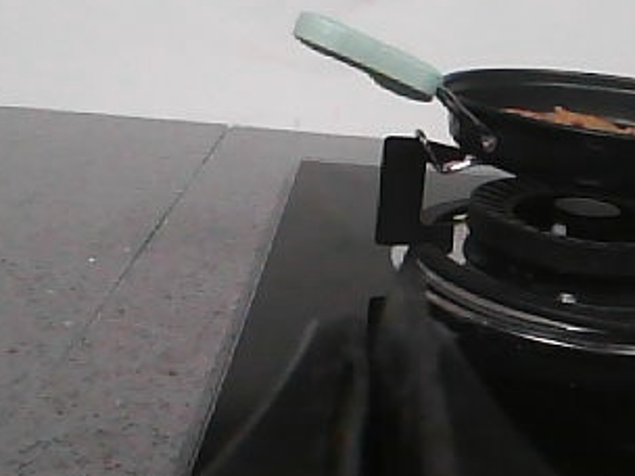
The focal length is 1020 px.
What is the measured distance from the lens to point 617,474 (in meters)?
0.32

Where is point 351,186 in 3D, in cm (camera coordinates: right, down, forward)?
(2.1, -3.1, 61.2)

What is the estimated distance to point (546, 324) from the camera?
1.328ft

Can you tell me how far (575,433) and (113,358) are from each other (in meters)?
0.17

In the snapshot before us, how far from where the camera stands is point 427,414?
0.10 metres

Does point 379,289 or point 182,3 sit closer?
point 379,289

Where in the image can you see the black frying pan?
(625,128)

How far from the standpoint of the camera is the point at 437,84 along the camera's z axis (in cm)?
40.6

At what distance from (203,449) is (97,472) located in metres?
0.03

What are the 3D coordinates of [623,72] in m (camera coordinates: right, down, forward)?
(0.220, -0.119, 0.717)

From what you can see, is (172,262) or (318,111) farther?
(318,111)

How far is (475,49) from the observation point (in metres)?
0.72

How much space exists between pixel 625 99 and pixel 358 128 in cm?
26.0

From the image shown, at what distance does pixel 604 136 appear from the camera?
37.9 cm

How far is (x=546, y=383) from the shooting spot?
1.240 feet

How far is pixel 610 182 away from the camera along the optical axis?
0.39 m

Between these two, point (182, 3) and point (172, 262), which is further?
point (182, 3)

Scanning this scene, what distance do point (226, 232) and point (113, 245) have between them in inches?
2.27
